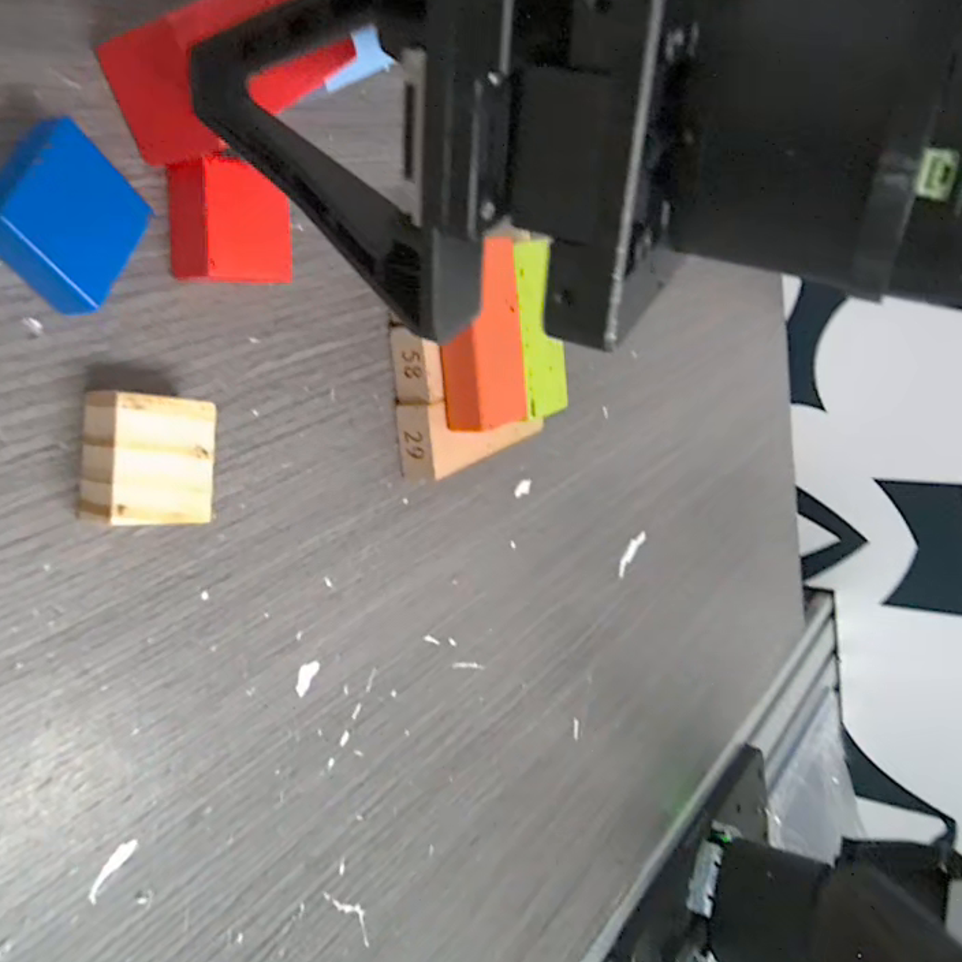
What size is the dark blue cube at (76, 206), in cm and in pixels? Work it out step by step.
Real size ≈ 3.1 cm
Endpoints: (16, 270), (114, 167)
Size in the image = sqrt((114 - 16)^2 + (270 - 167)^2) = 142 px
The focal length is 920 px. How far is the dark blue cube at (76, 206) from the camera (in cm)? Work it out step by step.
Distance = focal length * real size / size in the image = 920 * 3.1 / 142 = 20.1 cm
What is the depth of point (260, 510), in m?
0.27
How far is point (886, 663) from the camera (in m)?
0.72
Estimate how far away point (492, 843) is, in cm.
35.9
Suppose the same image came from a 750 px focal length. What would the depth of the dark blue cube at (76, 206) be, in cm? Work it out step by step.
Distance = focal length * real size / size in the image = 750 * 3.1 / 142 = 16.4 cm
